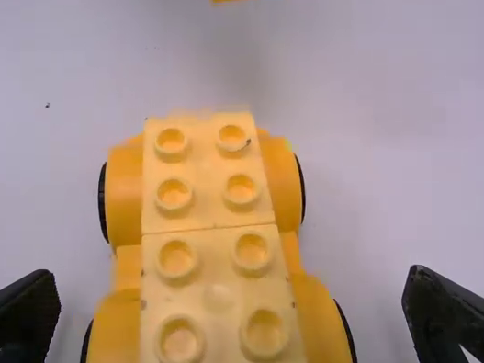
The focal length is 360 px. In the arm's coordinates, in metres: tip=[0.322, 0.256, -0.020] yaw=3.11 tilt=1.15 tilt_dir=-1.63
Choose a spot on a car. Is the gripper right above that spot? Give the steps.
Car: pixel (208, 253)
Going straight down, the gripper lands at: (229, 287)
Error right in the image: about -0.006 m
Error up in the image: about 0.000 m
Image right, in the arm's axes = (cos(yaw), sin(yaw)) = (cos(3.11), sin(3.11)) = (-1.000, 0.032)
Image up, in the arm's axes = (-sin(yaw), cos(yaw)) = (-0.032, -1.000)
Move = error right * image right + error up * image up = -0.006 * (-1.000, 0.032) + 0.000 * (-0.032, -1.000) = (0.006, 0.000) m
New position = tip + move = (0.322, 0.256) + (0.006, 0.000) = (0.328, 0.256) m
Distance to move = sqrt(0.006^2 + 0.000^2) = 0.006 m
Lined up (within 0.02 m)? 0.006 < 0.02, so yes
